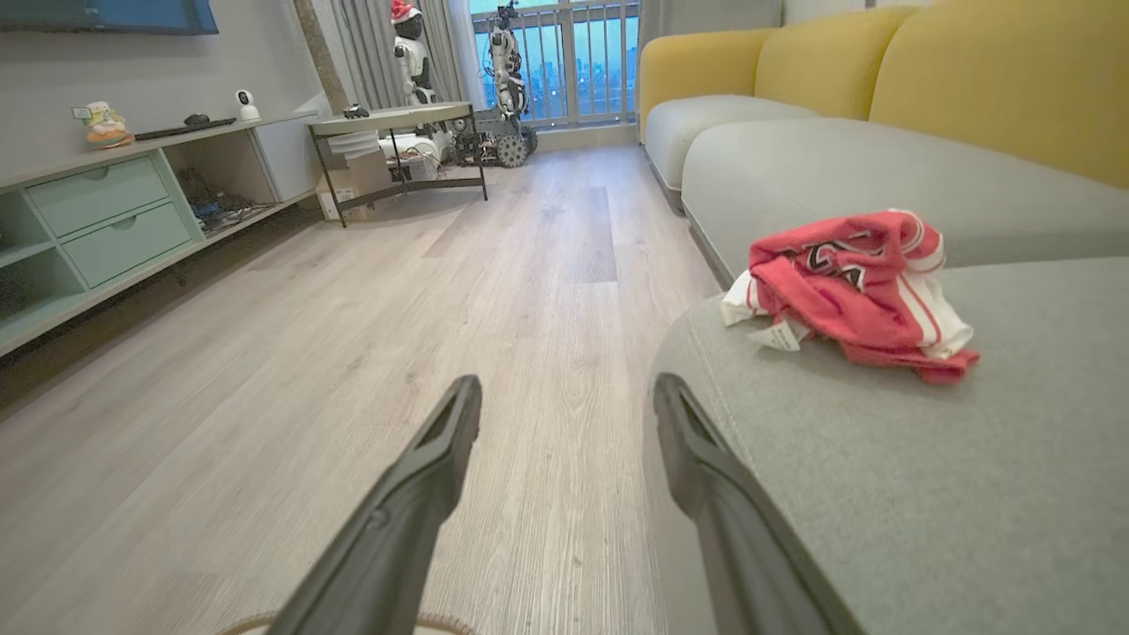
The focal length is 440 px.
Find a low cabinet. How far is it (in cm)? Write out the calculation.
Position in the image: (106, 212)
Endpoints: (114, 149), (172, 263)
Apparent size = sqrt((172 - 114)^2 + (263 - 149)^2) = 128 px
Real size ≈ 36.5 cm
Depth = focal length * real size / apparent size = 440 * 36.5 / 128 = 125.5 cm
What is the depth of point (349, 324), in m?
1.267
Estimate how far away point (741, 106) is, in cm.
178.4
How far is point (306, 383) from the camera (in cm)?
103.3
